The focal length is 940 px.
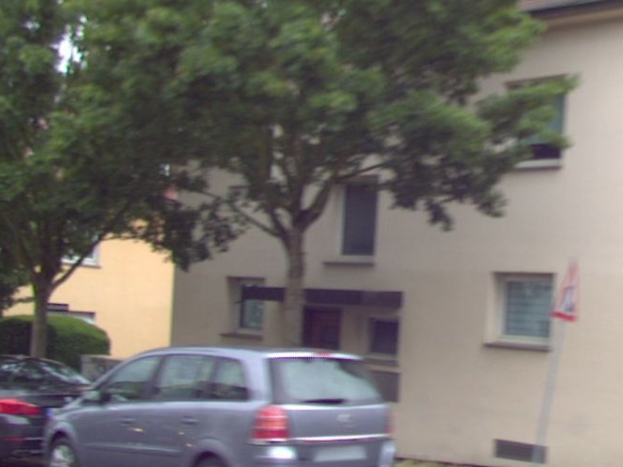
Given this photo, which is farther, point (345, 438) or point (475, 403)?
point (475, 403)

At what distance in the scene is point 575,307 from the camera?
10.8 m

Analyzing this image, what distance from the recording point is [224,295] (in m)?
19.0

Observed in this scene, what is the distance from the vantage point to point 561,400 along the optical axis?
13.3 metres

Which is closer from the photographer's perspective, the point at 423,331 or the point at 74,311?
the point at 423,331

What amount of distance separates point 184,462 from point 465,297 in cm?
702

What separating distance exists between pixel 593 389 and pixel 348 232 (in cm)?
576

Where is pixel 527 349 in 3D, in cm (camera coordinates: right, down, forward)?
(323, 167, 1371)

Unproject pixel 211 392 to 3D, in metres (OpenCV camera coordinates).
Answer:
(-0.89, 1.41, 8.72)

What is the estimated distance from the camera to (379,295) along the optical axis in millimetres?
15277

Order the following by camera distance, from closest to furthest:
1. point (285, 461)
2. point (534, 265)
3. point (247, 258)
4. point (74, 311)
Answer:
point (285, 461) → point (534, 265) → point (247, 258) → point (74, 311)

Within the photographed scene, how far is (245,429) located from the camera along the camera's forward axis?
819cm

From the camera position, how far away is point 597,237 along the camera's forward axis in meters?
13.1

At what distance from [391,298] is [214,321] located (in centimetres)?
495

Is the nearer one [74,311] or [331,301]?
[331,301]

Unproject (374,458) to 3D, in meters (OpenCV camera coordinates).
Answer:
(0.59, 2.04, 8.66)

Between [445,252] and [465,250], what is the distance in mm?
401

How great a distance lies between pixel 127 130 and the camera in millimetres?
11716

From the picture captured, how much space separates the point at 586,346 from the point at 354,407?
572 centimetres

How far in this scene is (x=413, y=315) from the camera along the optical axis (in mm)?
15442

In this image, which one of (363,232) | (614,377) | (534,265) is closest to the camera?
(614,377)

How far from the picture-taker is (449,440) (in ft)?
47.6

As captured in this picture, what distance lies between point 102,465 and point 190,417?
152 centimetres
